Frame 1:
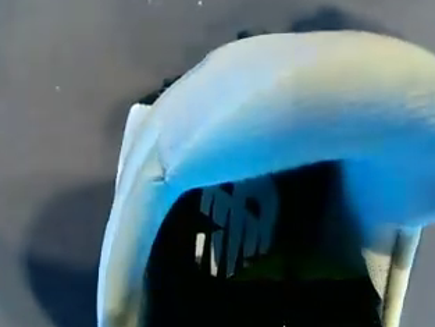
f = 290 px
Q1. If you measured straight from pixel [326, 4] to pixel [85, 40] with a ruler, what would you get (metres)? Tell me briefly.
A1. Straight-line distance, pixel [326, 4] to pixel [85, 40]: 0.135 metres.

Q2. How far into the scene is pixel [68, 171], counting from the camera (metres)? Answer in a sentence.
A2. From where the picture was taken, pixel [68, 171] is about 0.134 metres away.

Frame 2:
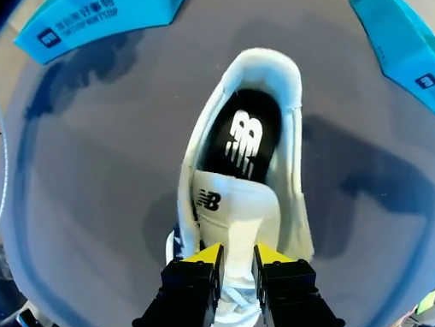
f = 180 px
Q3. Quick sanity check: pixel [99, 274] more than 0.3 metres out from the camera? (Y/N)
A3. N

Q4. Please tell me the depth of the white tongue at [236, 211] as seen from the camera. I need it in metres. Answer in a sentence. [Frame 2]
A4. The image puts the white tongue at [236, 211] at a depth of 0.100 metres.

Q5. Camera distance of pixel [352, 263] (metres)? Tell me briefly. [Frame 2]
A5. Pixel [352, 263] lies at roughly 0.181 metres from the camera.

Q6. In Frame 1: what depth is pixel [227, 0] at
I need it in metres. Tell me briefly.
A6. The camera depth at pixel [227, 0] is 0.138 metres.

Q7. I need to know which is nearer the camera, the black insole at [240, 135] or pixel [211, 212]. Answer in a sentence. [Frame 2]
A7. For the black insole at [240, 135] versus pixel [211, 212], closer to the camera is pixel [211, 212].

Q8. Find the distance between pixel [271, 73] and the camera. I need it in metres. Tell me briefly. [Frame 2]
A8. Pixel [271, 73] appears at a camera distance of 0.095 metres.

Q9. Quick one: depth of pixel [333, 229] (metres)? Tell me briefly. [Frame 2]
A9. Pixel [333, 229] has a depth from the camera of 0.188 metres.

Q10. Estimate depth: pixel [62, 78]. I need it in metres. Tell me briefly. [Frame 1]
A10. The range from the camera to pixel [62, 78] is 0.132 metres.

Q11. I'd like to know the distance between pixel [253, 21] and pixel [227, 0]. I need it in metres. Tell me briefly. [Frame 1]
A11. From pixel [253, 21] to pixel [227, 0] it is 0.019 metres.

